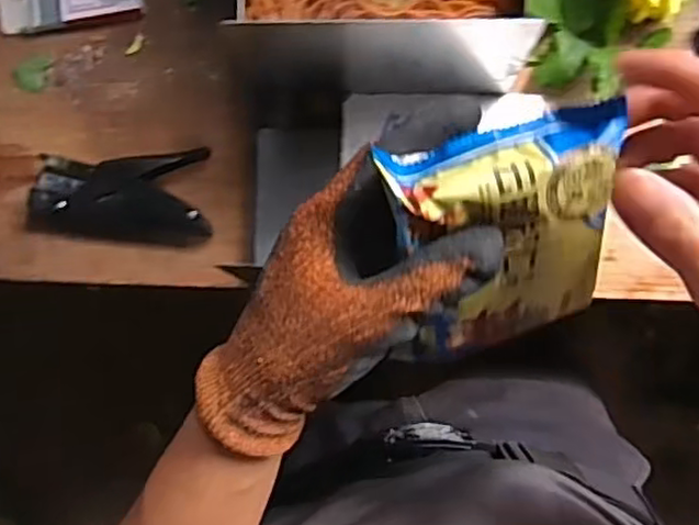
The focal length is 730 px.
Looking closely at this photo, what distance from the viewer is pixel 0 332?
143.6cm

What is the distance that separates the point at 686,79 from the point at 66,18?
529 mm

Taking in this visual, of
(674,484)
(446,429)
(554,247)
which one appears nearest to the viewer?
(554,247)

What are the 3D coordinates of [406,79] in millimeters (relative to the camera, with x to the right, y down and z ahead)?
(46, -149, 602)

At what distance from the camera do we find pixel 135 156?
615 millimetres

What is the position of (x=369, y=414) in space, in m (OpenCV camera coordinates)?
(0.017, 0.129, 0.612)

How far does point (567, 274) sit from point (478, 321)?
0.043 m

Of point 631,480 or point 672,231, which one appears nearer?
point 672,231

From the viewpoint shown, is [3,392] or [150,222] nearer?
[150,222]

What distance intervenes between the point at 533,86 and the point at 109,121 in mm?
356

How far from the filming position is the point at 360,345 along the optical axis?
288 mm

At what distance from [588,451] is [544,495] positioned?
13.2 cm

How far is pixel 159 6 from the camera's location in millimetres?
613

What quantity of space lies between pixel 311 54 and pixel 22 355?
3.717 ft

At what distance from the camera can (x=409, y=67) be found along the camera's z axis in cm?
59.8

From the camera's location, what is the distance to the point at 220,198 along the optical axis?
2.005 feet

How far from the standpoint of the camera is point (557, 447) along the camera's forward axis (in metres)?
0.524

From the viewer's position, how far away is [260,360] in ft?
0.963

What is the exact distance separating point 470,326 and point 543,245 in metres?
0.050

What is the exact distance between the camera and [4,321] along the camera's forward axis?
1.438 m

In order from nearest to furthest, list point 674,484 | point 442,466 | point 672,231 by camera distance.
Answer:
point 672,231 → point 442,466 → point 674,484

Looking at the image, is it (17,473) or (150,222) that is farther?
(17,473)

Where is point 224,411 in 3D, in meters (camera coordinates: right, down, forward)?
(-0.053, 0.062, 0.301)
